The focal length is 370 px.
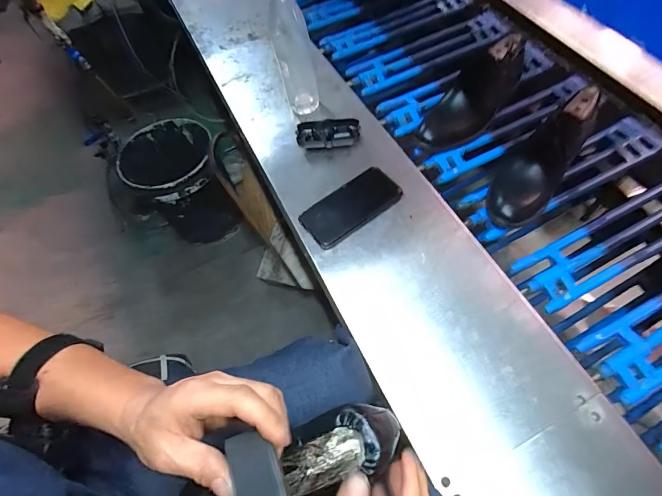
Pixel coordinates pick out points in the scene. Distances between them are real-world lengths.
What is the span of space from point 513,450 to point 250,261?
1156mm

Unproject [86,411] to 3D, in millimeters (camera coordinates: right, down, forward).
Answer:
(-193, 131, 305)

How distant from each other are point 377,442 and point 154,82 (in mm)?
1749

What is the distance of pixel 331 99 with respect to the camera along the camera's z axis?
748mm

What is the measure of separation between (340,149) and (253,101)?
0.234 metres

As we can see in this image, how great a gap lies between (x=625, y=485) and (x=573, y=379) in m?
0.120

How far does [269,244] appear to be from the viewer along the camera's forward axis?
1300 millimetres

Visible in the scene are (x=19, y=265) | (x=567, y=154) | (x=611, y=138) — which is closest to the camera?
(x=567, y=154)

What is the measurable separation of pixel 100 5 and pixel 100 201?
2.459 feet

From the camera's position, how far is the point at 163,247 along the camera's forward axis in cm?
154.0

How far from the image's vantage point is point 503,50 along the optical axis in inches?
25.95

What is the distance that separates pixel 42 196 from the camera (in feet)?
5.702

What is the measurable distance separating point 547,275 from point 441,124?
338 millimetres

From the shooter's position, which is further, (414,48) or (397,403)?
(414,48)

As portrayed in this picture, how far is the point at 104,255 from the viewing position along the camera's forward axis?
159.4 cm

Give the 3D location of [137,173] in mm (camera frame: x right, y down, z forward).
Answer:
(-695, -267, 1407)

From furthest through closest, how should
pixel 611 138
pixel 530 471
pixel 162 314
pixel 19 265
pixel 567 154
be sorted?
pixel 19 265 > pixel 162 314 > pixel 611 138 > pixel 567 154 > pixel 530 471

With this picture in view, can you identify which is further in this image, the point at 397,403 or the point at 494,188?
the point at 494,188

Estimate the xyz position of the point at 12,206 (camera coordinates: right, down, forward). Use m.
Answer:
(-1.422, -0.182, 1.788)

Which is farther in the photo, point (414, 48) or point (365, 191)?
point (414, 48)

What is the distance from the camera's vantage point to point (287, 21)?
0.601m

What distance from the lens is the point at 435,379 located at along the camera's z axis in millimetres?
447

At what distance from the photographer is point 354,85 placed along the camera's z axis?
0.812 m
